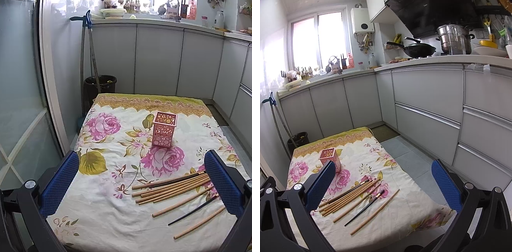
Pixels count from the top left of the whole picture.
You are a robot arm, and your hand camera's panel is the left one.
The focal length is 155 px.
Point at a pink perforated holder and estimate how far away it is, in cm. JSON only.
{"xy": [164, 129], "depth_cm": 50.1}
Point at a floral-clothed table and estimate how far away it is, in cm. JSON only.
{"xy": [102, 221], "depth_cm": 28.1}
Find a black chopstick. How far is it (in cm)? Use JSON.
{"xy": [192, 211], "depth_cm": 31.3}
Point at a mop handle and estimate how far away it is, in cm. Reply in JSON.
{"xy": [92, 50], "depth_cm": 85.8}
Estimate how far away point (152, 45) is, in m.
1.242
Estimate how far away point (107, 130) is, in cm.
59.5
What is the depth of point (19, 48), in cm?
28.6
